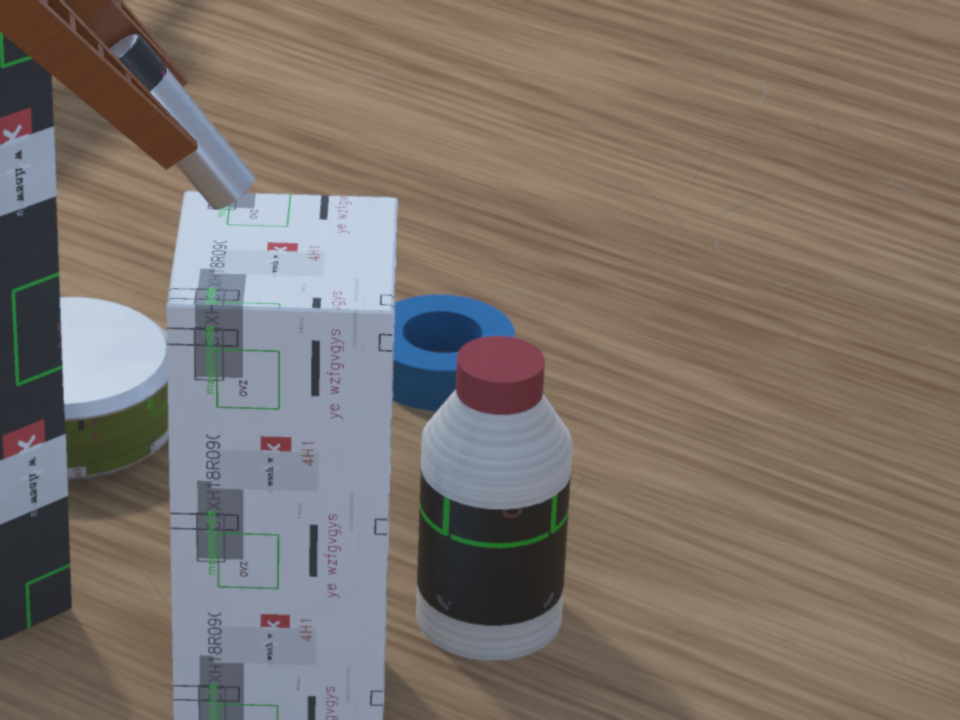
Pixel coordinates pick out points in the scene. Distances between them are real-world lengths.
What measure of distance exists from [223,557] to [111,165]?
0.443m

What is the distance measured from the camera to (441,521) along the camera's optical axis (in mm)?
1100

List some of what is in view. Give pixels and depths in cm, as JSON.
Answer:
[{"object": "bottle", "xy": [493, 507], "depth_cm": 108.8}]

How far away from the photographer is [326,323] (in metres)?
0.963

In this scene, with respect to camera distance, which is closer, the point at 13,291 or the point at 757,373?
the point at 13,291

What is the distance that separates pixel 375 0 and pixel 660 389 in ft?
1.211

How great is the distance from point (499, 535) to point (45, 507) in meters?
0.158

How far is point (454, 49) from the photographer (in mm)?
1527

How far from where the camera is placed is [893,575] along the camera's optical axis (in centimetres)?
117.4

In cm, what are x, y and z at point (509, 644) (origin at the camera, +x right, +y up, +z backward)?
(1.0, -10.0, -112.0)

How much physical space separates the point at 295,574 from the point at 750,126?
0.525 metres

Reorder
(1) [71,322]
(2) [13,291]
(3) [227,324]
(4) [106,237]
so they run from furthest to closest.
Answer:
(4) [106,237] > (1) [71,322] > (2) [13,291] > (3) [227,324]

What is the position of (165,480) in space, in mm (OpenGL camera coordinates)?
(-119, -46, -1209)

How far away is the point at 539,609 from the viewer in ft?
3.668

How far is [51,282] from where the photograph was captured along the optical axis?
41.87 inches

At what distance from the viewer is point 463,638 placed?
1119 mm

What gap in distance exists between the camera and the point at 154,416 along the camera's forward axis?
3.967ft
